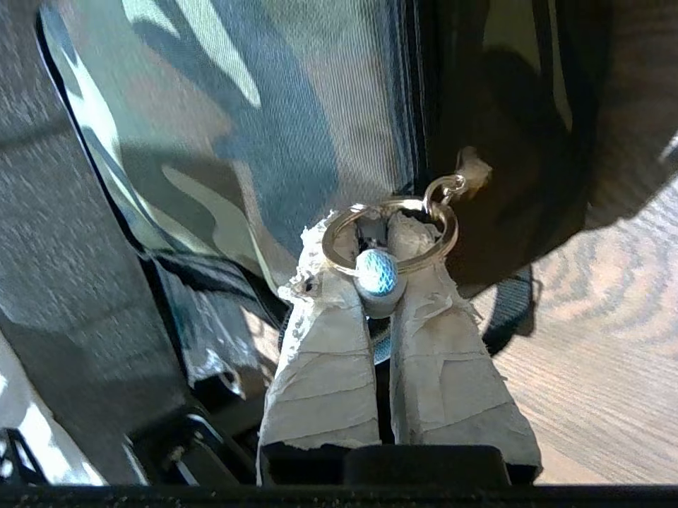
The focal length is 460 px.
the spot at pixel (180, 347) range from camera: 86.1 centimetres.
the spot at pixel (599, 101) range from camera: 24.7 centimetres.
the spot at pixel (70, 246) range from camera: 67.0 centimetres.
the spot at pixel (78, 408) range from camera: 75.6 centimetres.
